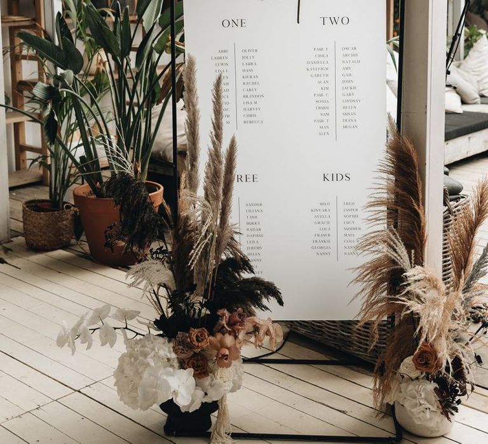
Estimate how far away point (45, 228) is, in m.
4.062
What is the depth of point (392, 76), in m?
5.879
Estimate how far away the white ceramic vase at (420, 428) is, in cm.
225.4
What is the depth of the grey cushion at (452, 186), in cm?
292.6
